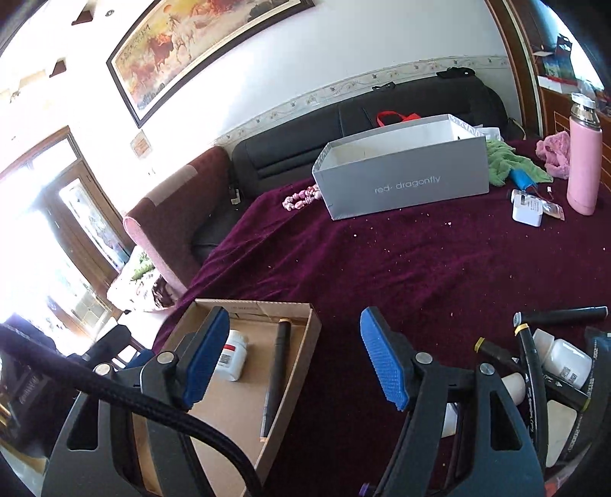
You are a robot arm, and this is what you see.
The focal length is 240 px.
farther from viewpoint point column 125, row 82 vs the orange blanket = can't see any orange blanket
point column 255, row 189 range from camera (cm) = 146
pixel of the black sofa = column 298, row 152
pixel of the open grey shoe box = column 404, row 183
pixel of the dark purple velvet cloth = column 401, row 267
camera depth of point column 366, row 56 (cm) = 100
